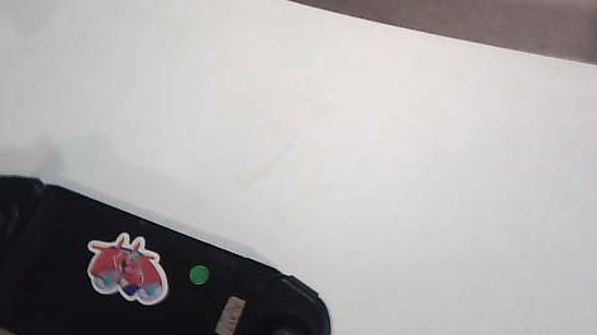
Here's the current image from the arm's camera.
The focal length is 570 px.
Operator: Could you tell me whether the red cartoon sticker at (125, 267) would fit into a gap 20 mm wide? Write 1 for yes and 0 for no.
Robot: 0
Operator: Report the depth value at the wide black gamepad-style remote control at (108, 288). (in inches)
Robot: 12 in from the camera.
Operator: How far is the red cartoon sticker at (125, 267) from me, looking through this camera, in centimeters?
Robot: It's 30 cm away.
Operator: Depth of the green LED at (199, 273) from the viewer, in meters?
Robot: The green LED at (199, 273) sits about 0.30 m away.
